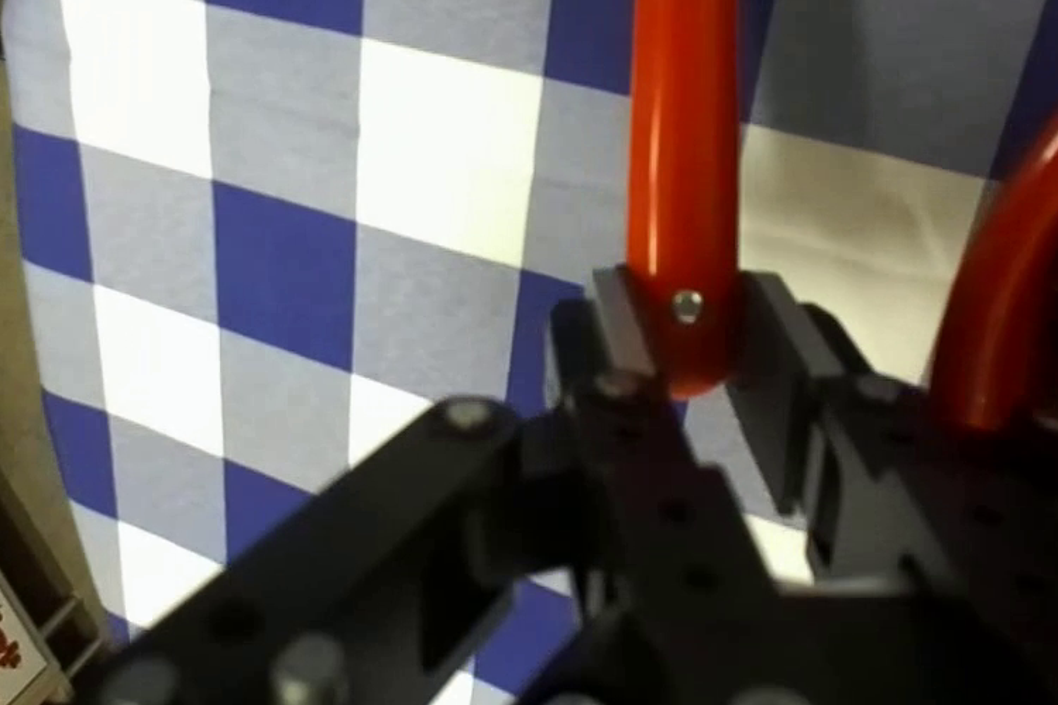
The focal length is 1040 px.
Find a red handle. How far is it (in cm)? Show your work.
Location: (682, 114)
Edges: (632, 109), (737, 111)
Span in pixels = sqrt((737 - 632)^2 + (111 - 109)^2) = 105 px
True span: about 1.6 cm
Depth = focal length * true span / span in pixels = 1040 * 1.6 / 105 = 15.8 cm
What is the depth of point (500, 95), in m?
0.210
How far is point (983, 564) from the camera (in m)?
0.093
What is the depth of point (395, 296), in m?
0.244
